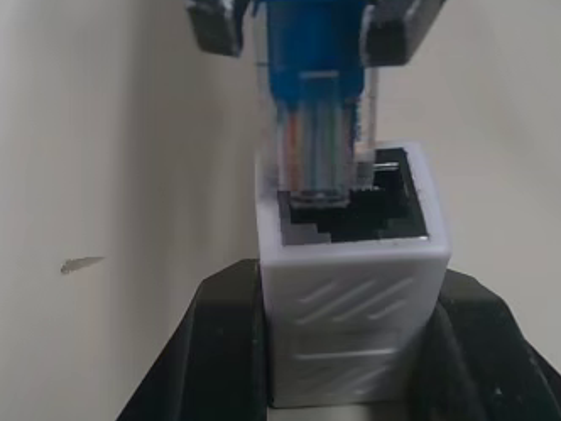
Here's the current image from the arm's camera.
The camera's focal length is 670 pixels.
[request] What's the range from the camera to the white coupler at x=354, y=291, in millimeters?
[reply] That's 74 mm.
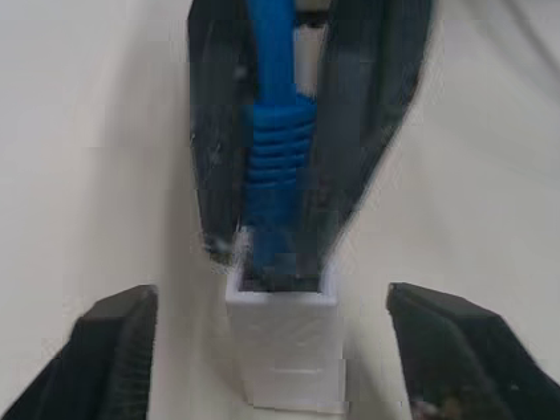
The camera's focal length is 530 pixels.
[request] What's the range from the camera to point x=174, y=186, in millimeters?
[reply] That's 161 mm.
